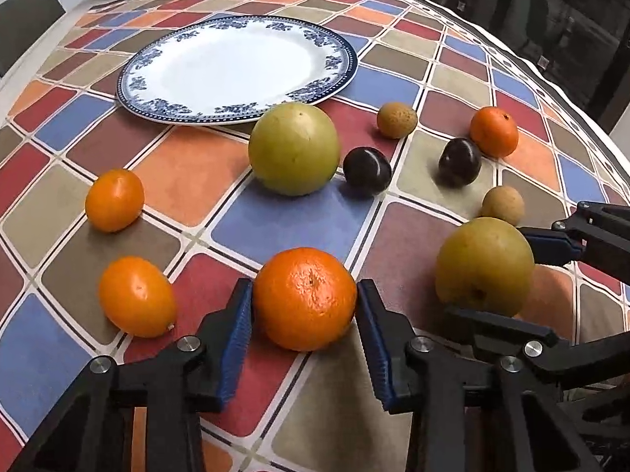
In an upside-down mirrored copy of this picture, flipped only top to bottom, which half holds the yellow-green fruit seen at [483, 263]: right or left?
right

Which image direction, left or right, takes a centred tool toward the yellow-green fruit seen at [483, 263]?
right

